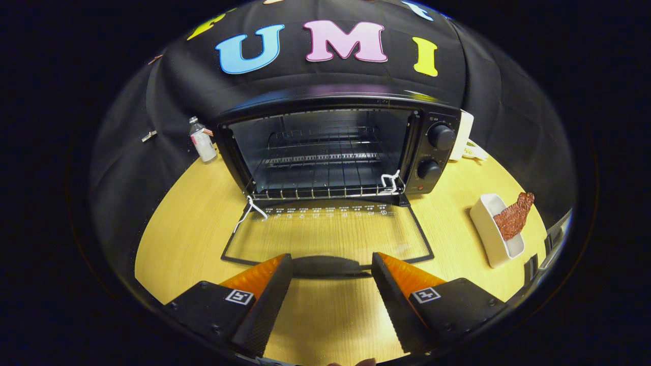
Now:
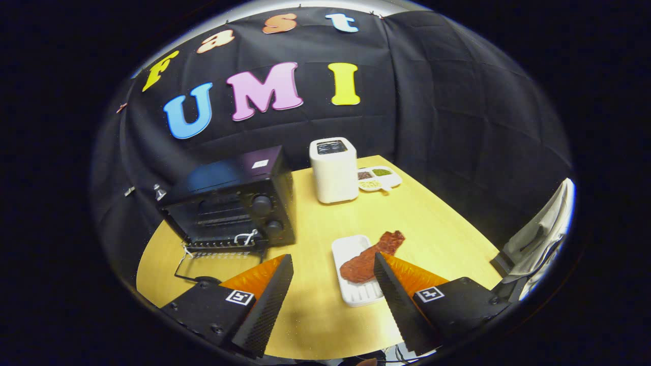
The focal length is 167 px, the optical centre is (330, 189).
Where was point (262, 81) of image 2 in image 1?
[346, 32]
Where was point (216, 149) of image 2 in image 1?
[279, 88]
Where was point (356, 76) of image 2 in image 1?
[436, 54]
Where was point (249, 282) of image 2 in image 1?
on the gripper
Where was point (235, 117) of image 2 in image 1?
[309, 57]
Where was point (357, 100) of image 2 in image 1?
[435, 73]
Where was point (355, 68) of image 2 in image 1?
[435, 47]
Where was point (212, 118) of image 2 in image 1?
[280, 55]
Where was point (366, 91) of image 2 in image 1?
[443, 69]
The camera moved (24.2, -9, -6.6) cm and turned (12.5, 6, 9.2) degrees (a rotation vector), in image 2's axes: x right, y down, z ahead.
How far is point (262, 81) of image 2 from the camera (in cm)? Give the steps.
Match in image 1: (346, 32)
Lens distortion: too large to triangulate
Depth by eye ≈ 61.4 cm
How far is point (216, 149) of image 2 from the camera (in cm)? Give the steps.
Match in image 1: (279, 88)
Lens distortion: too large to triangulate
Depth by eye ≈ 70.2 cm
